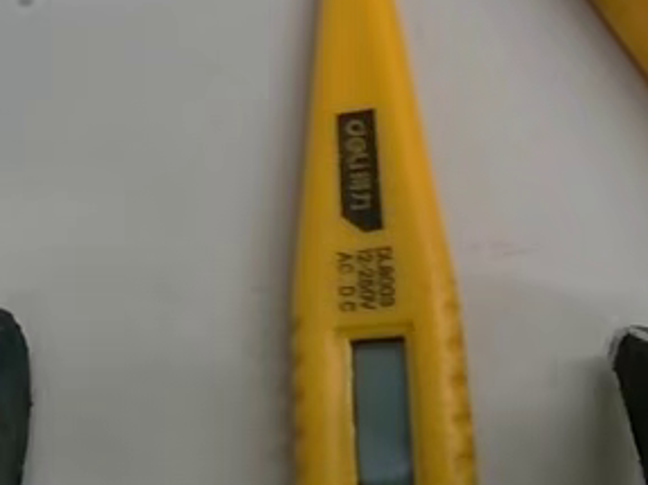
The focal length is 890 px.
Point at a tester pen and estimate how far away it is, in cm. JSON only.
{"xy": [378, 418], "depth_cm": 8.9}
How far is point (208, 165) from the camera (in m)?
0.109
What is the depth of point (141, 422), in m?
0.098
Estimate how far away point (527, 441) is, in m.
0.098
